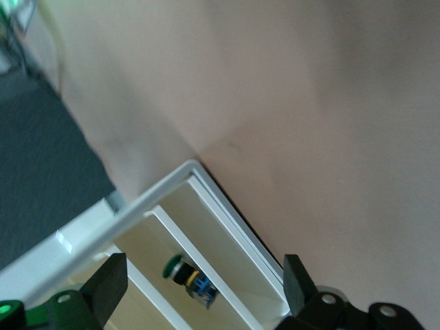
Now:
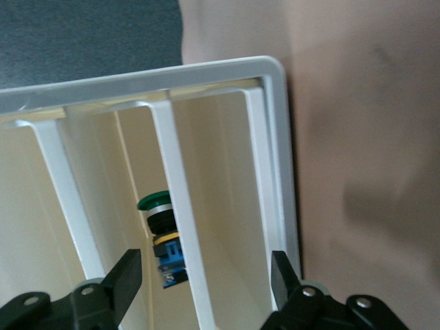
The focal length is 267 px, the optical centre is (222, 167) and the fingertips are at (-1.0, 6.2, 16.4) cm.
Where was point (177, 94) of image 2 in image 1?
[160, 199]
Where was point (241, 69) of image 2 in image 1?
[181, 172]
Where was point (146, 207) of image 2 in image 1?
[168, 274]
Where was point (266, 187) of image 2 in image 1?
[227, 222]
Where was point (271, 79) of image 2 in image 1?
[195, 168]
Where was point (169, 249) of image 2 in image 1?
[197, 283]
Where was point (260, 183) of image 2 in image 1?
[221, 220]
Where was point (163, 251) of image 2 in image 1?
[194, 286]
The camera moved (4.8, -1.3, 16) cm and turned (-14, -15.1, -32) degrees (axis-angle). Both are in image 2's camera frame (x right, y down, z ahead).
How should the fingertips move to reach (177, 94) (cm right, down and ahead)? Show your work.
Match in image 1: (160, 199)
Lens distortion: small
With the camera's turn undone = (160, 199) rotated by (14, 15.1, 32) degrees = (238, 118)
Shift in x = 238 - 177 = 61 px
Pixels from centre = 238 - 222 = 16 px
Depth = (focal length * move right - pixels from centre * move ahead) / shift = (267 * 4.8 - 16 * 16) / 61 = (1281.6 - 256) / 61 = 1025.6 / 61 = 16.8 cm
Right of the camera = (x - centre x) * depth / focal length = (177 - 222) * 16.8 / 267 = -2.8 cm
Down from the camera = (y - centre y) * depth / focal length = (94 - 167) * 16.8 / 267 = -4.6 cm
Offset = (right, down, depth) - fingertips = (-2.8, -4.6, 16.8) - (-1.0, 6.2, 16.4) = (-1.8, -10.8, 0.4) cm
Between the fingers? no
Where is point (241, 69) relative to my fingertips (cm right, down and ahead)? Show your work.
Match in image 1: (181, 172)
Lens distortion: small
With the camera's turn undone = (181, 172) rotated by (14, 15.1, 32) degrees = (270, 105)
Shift in y = 105 - 69 = 36 px
Pixels from centre = 105 - 167 = -62 px
Depth = (focal length * move down - pixels from centre * move ahead) / shift = (267 * (-1.3) - (-62) * 16) / 36 = (-347.1 - (-992)) / 36 = 644.9 / 36 = 17.9 cm
Right of the camera = (x - centre x) * depth / focal length = (241 - 222) * 17.9 / 267 = 1.3 cm
Down from the camera = (y - centre y) * depth / focal length = (69 - 167) * 17.9 / 267 = -6.6 cm
Offset = (right, down, depth) - fingertips = (1.3, -6.6, 17.9) - (-1.0, 6.2, 16.4) = (2.3, -12.8, 1.5) cm
Between the fingers? no
